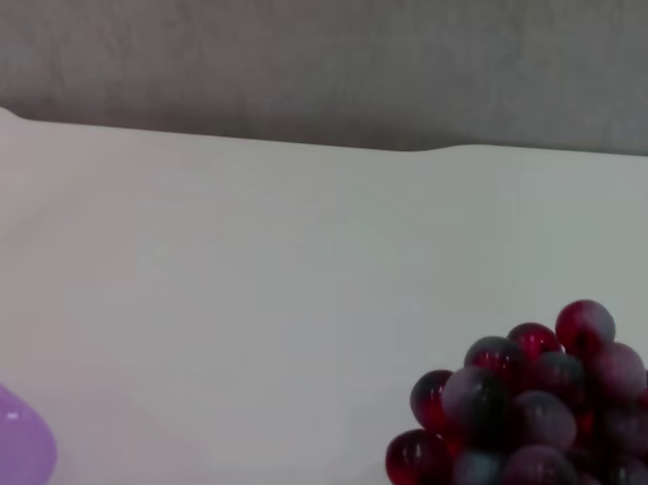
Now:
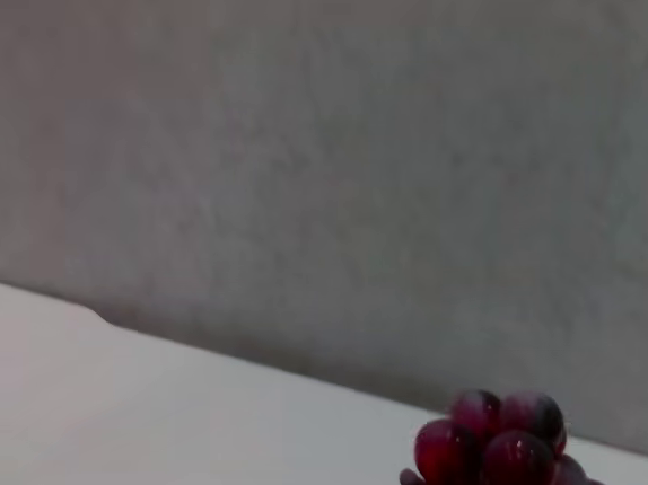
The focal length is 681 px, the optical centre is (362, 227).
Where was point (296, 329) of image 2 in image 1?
[224, 90]
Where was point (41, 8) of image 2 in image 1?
out of view
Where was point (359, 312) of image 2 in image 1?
[288, 57]
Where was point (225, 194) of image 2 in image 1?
out of view
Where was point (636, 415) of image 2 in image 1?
[598, 113]
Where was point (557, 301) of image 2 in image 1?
[503, 0]
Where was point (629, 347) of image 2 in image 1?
[587, 38]
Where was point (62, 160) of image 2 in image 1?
out of view
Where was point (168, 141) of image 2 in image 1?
out of view
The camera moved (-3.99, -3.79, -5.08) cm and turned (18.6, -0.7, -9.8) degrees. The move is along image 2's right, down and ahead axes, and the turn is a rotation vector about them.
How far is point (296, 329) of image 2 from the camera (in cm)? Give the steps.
Match in image 1: (224, 90)
Lens distortion: small
With the camera's turn undone = (224, 90) rotated by (-18.6, 0.7, 9.8) degrees = (241, 292)
Shift in x = 241 - 296 = -55 px
Pixels from centre = 241 - 362 = -121 px
Depth = (focal length × move right - pixels from centre × move ahead) / shift = (681 × (-3.99) - (-121) × (-5.08)) / (-55) = (-2717.19 - 614.68) / (-55) = -3331.87 / (-55) = 60.6 cm
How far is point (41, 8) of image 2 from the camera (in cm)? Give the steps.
Match in image 1: out of view, so can't triangulate
Depth ≈ 63.7 cm
